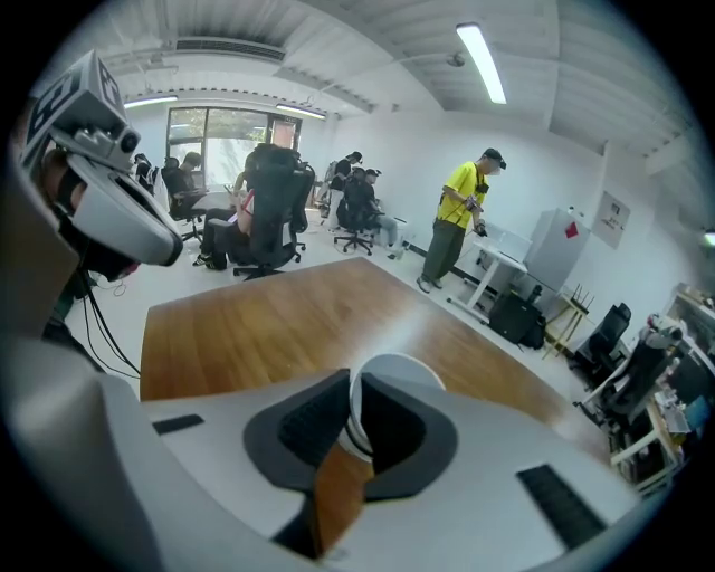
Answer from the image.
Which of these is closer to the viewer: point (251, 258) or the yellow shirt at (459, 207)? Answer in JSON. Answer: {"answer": "point (251, 258)"}
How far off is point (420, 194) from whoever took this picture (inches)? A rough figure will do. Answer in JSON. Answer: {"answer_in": 107}
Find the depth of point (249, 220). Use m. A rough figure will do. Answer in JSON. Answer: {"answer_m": 0.91}
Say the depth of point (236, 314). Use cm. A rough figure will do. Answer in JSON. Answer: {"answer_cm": 27}
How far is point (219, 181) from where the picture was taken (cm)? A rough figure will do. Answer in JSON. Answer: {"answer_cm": 332}
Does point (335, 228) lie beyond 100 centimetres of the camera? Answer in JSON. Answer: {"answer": true}
